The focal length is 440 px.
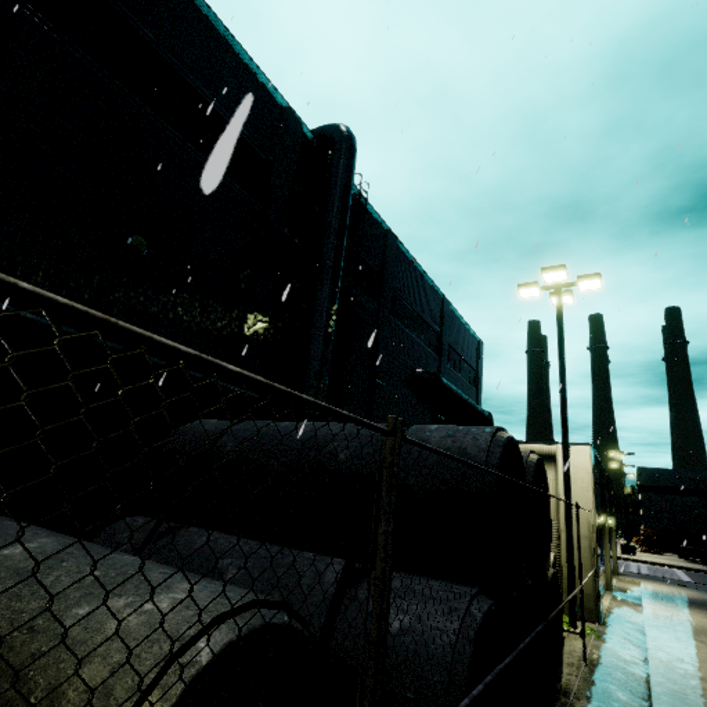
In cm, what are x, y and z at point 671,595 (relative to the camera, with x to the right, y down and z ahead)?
(1380, 1048, 1995)

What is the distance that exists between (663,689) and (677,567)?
1584 inches

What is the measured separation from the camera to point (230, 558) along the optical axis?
5.38 metres

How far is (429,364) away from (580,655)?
55.0ft

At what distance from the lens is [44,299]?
950 mm

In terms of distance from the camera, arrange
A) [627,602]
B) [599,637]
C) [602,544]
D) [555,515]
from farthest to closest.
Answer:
1. [602,544]
2. [627,602]
3. [555,515]
4. [599,637]

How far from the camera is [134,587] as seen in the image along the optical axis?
9.92 ft

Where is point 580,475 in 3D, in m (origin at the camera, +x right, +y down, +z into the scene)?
(7.16, 3.82, 14.35)

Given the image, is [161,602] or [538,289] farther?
[538,289]

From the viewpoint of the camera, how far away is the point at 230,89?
42.5 feet

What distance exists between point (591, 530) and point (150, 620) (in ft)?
47.1

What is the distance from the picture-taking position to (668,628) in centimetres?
1299

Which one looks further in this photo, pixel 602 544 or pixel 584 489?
pixel 602 544

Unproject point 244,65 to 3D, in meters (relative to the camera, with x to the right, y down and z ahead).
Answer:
(-3.42, -9.00, 13.53)

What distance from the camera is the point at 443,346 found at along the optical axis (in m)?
27.2

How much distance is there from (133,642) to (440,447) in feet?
12.1

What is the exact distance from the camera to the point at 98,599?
9.61 ft

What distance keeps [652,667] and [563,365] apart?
753cm

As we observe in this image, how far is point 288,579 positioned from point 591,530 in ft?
40.0

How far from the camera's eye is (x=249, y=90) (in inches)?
539

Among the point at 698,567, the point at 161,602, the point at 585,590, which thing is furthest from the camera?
the point at 698,567

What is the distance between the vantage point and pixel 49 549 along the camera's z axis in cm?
378

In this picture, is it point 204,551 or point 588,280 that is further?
point 588,280
